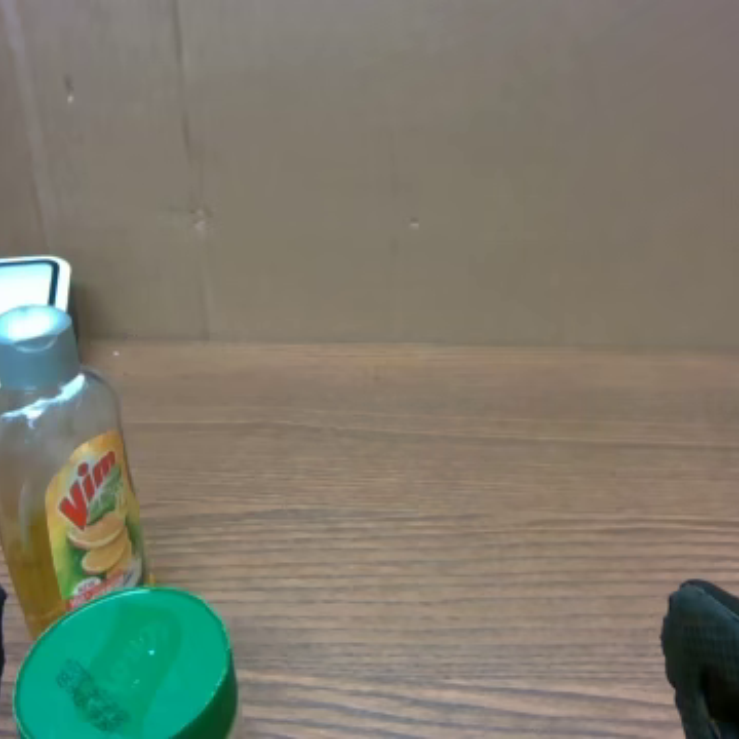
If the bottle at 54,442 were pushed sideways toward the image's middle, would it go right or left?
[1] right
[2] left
1

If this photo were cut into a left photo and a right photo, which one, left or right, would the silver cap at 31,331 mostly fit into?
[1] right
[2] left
2

